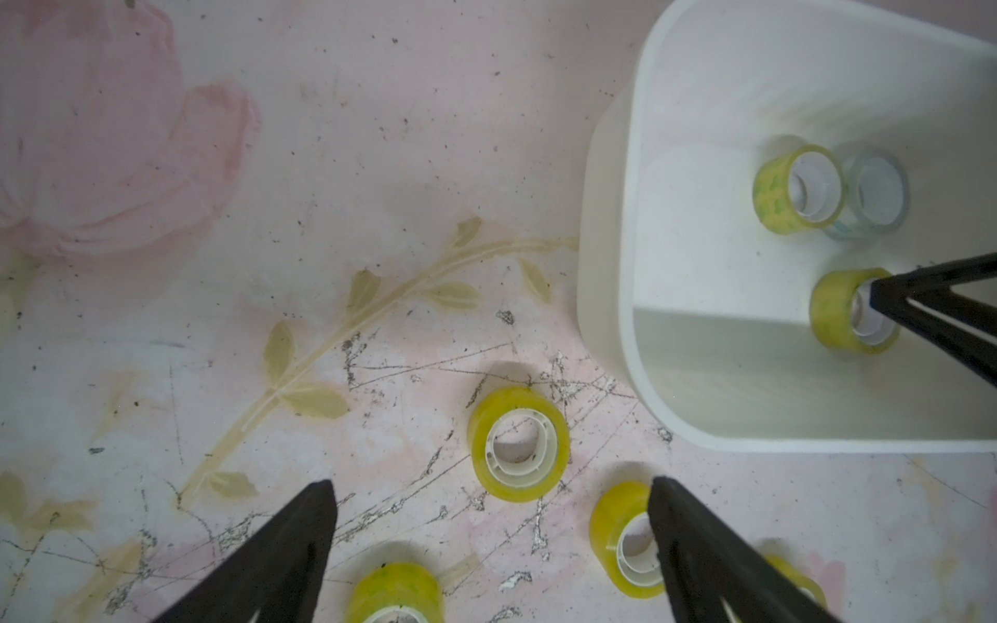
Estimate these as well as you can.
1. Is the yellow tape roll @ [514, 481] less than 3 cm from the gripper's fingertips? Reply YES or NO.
NO.
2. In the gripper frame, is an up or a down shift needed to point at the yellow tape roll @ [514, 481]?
Down.
